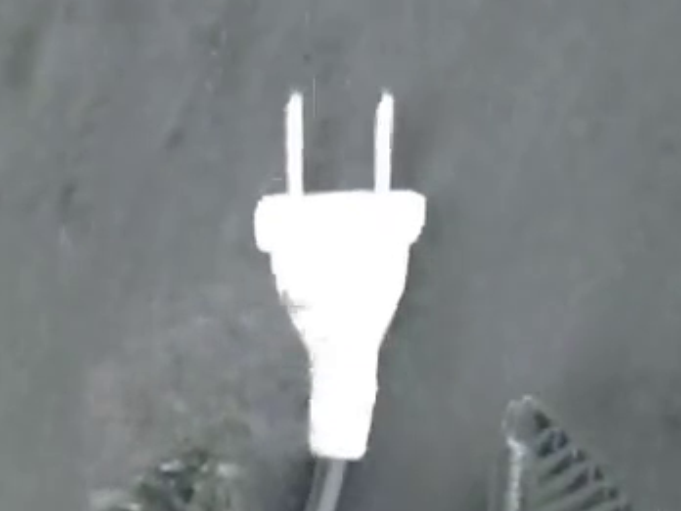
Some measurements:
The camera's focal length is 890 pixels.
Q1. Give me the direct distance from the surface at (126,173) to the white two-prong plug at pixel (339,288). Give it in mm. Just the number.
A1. 37

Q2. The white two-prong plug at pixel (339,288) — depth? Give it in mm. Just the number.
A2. 132

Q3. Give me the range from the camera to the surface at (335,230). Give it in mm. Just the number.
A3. 132

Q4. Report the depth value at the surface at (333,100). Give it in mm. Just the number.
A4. 140

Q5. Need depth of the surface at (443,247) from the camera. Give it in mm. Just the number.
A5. 144

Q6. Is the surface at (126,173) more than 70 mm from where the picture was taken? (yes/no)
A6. Yes.

